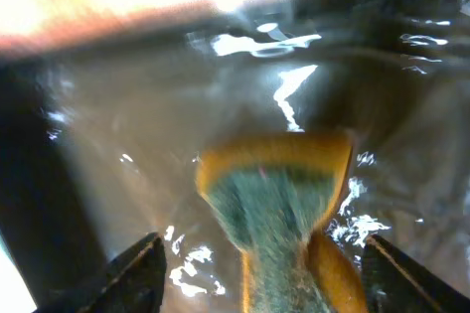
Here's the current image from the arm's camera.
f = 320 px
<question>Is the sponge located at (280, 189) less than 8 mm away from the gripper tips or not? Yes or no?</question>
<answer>no</answer>
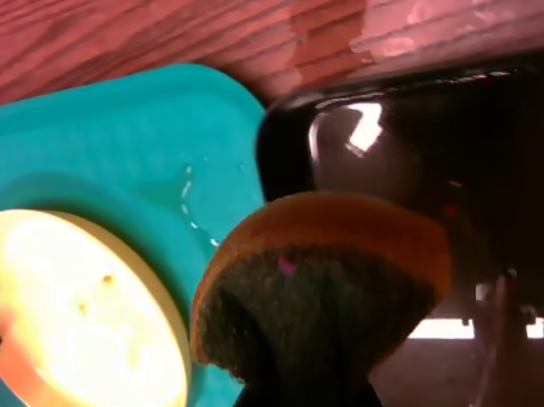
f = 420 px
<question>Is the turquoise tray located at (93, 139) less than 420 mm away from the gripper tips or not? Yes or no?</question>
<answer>yes</answer>
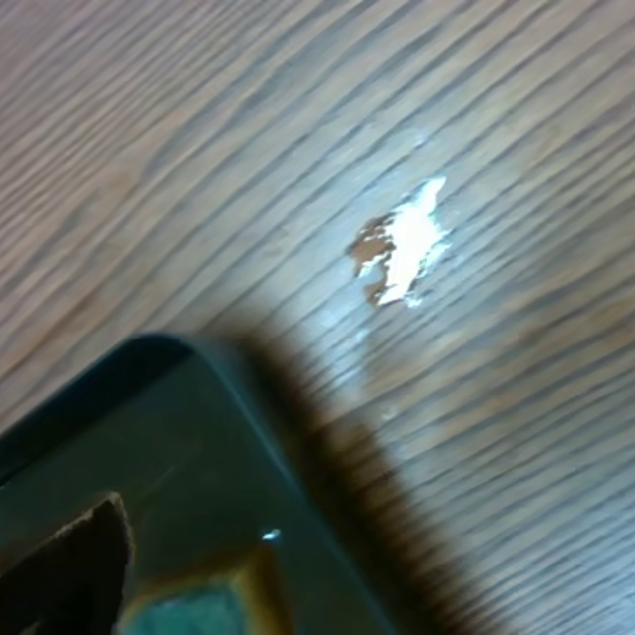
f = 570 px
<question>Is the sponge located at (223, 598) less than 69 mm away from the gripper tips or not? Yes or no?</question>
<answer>no</answer>
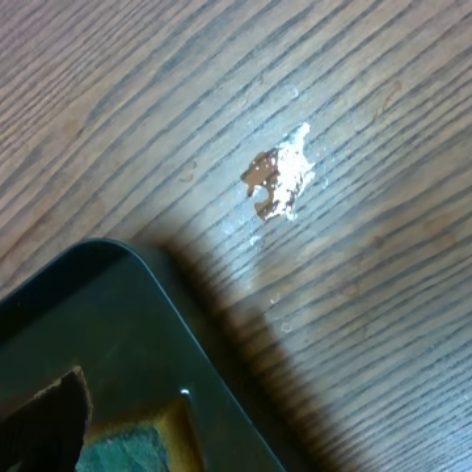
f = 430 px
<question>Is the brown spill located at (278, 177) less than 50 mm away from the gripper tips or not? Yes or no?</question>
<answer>no</answer>
